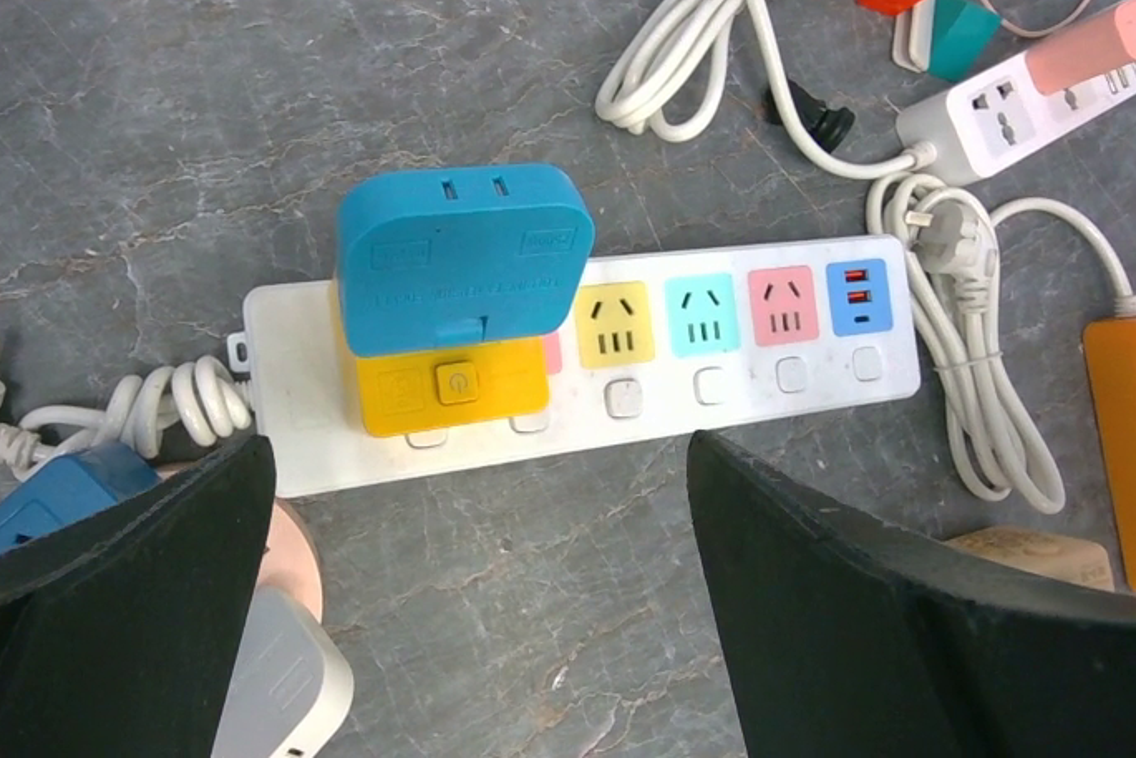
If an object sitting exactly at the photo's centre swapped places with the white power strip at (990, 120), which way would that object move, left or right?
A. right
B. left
A

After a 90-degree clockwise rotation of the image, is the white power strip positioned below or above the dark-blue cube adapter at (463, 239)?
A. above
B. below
B

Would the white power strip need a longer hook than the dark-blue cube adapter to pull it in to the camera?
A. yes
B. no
A

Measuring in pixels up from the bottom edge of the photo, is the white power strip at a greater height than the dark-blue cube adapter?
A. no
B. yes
B

